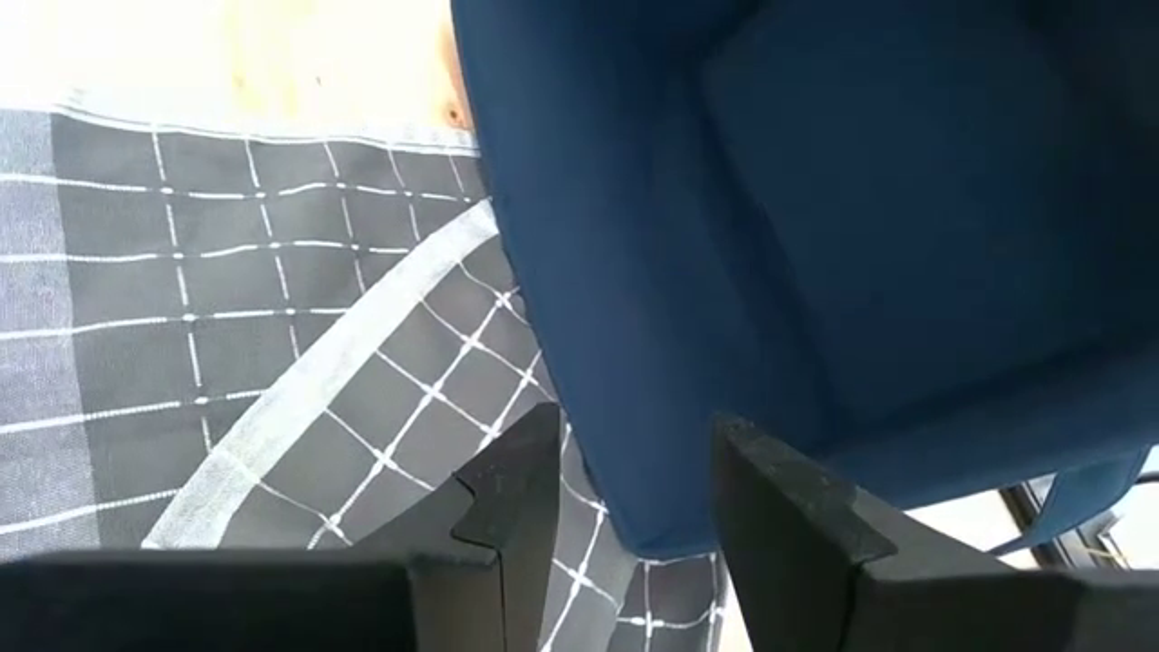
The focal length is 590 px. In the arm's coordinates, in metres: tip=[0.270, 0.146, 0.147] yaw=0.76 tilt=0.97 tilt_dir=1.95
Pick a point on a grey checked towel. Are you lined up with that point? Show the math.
Grey checked towel: at (238, 310)
Going straight down, the gripper lands at: (416, 545)
Offset right in the picture: about -0.084 m
Offset up in the picture: about 0.084 m
Picture right, in the arm's axes = (cos(yaw), sin(yaw)) = (cos(0.76), sin(0.76)) = (0.725, 0.689)
Picture up, in the arm's axes = (-sin(yaw), cos(yaw)) = (-0.689, 0.725)
Move = offset right * picture right + offset up * picture up = -0.084 * (0.725, 0.689) + 0.084 * (-0.689, 0.725) = (-0.119, 0.003) m
Target = tip + move = (0.270, 0.146) + (-0.119, 0.003) = (0.151, 0.149) m
Length of the move = sqrt((-0.119)^2 + 0.003^2) = 0.119 m
Lined up (within 0.02 m)? 0.119 >= 0.02, so no
